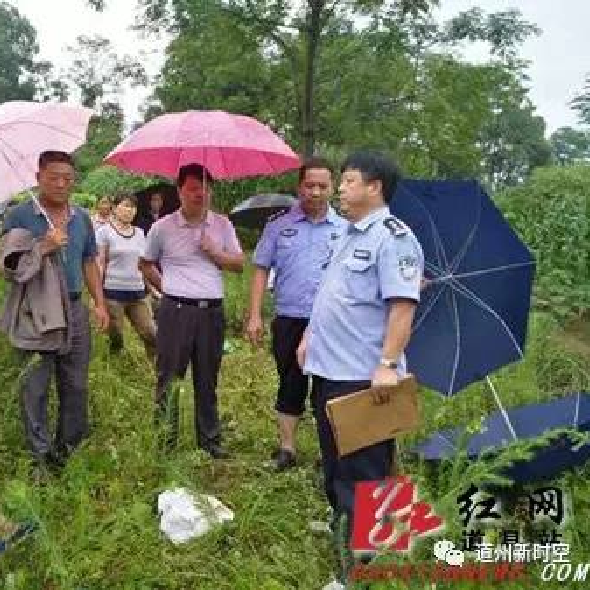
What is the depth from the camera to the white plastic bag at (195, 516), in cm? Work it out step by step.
Opposite edges: (157, 515), (234, 515)
Real span parallel to the image plane ≈ 31.8 cm
Apparent span = 234 - 157 = 77 px
Focal length ≈ 720 px
Distance from the camera = focal length × real span / apparent span = 720 × 31.8 / 77 = 297.4 cm
